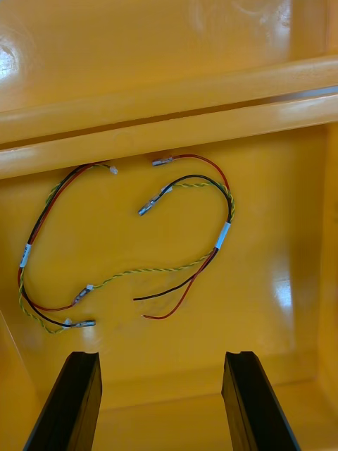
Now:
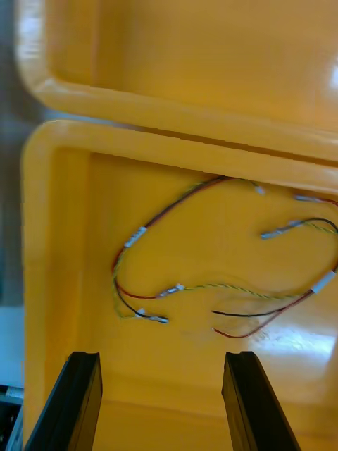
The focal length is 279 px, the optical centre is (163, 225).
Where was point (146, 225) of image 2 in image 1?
[28, 241]
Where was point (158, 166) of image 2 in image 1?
[12, 183]
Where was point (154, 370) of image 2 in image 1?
[109, 372]
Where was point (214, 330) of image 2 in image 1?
[144, 316]
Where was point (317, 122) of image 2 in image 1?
[137, 85]
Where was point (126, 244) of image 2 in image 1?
[21, 264]
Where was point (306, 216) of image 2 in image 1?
[174, 178]
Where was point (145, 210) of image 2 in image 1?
[22, 227]
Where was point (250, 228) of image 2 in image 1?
[126, 209]
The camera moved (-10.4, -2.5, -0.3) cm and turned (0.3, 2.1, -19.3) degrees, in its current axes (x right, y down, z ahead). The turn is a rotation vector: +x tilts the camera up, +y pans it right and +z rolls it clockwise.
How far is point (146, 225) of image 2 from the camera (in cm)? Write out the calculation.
In image 1: (28, 241)
Lens distortion: small
Corrected for the turn = (28, 241) rotated by (-0.3, -2.1, 19.3) degrees = (17, 195)
Disparity in x = 17 − 146 = -129 px
Pixels from centre = 17 − 163 = -146 px
Depth = (focal length × move right − pixels from centre × move ahead) ÷ disparity = (279 × (-10.4) − (-146) × (-0.3)) ÷ (-129) = (-2901.6 − 43.8) ÷ (-129) = -2945.4 ÷ (-129) = 22.8 cm
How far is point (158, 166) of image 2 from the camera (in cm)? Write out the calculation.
In image 1: (12, 183)
Lens distortion: small
Corrected for the turn = (12, 183) rotated by (-0.3, -2.1, 19.3) degrees = (22, 134)
Disparity in x = 22 − 158 = -136 px
Pixels from centre = 22 − 163 = -141 px
Depth = (focal length × move right − pixels from centre × move ahead) ÷ disparity = (279 × (-10.4) − (-141) × (-0.3)) ÷ (-136) = (-2901.6 − 42.3) ÷ (-136) = -2943.9 ÷ (-136) = 21.6 cm
